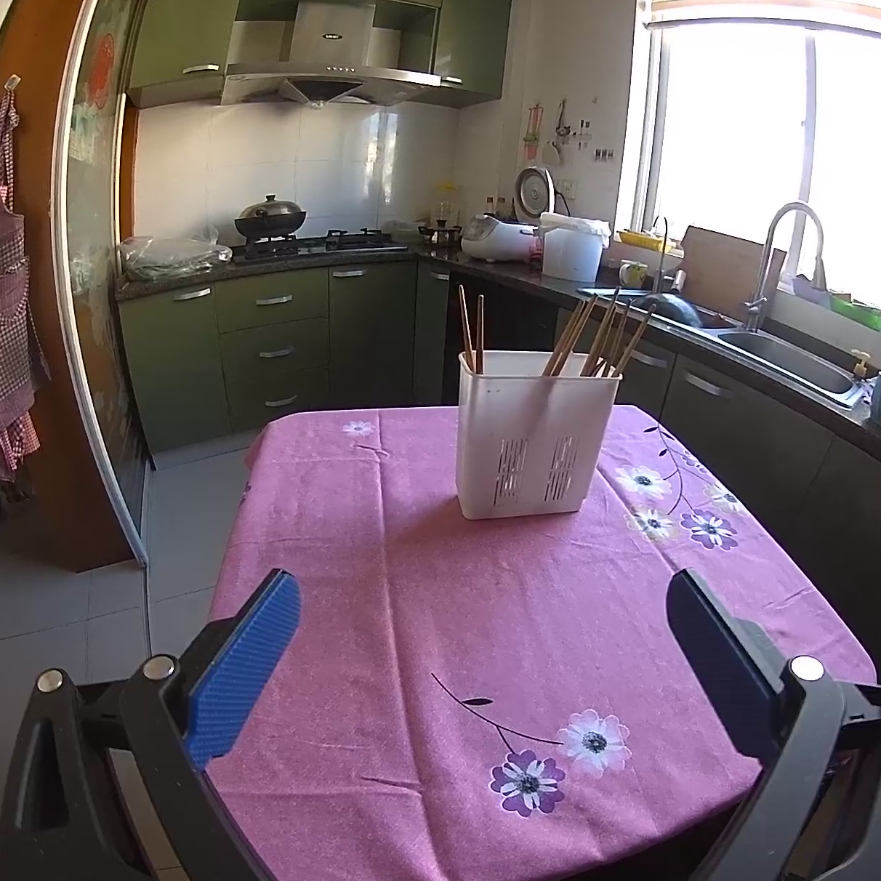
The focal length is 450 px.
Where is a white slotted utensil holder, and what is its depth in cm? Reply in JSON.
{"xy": [534, 440], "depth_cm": 40.3}
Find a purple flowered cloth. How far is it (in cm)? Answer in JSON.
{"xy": [487, 615], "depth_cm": 34.3}
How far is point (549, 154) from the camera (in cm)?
170.3
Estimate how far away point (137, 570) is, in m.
1.102
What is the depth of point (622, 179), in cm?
147.7
